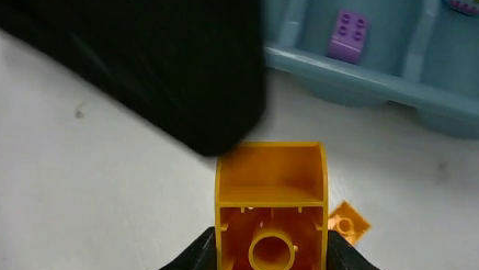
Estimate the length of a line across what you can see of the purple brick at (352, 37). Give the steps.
True span ~ 3.2 cm
Endpoints: (334, 32), (364, 41)
Span in pixels = sqrt((364 - 334)**2 + (41 - 32)**2) = 31 px
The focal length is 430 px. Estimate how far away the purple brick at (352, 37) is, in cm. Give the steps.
Depth = focal length * true span / span in pixels = 430 * 3.2 / 31 = 44.4 cm
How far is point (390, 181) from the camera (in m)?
0.414
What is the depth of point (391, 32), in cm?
46.1
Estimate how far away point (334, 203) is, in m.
0.401
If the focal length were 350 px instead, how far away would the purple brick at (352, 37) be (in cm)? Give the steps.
Depth = focal length * true span / span in pixels = 350 * 3.2 / 31 = 36.1 cm
